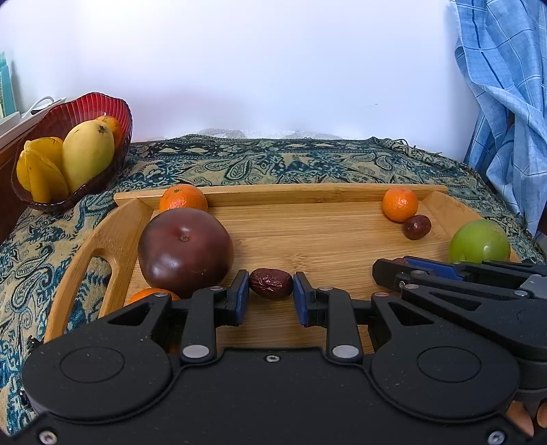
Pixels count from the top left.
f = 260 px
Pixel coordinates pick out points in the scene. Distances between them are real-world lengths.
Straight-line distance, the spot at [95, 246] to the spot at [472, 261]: 28.0 cm.
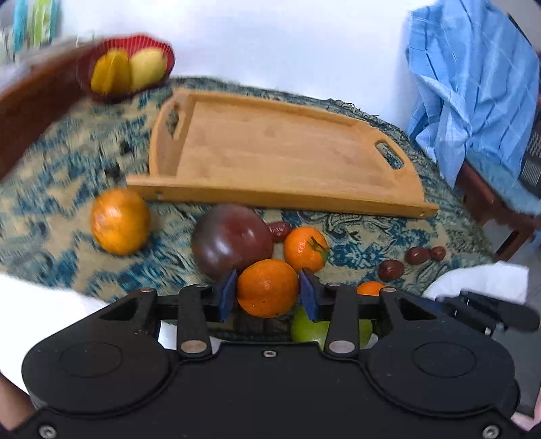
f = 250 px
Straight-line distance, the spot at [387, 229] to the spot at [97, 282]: 30.5 cm.
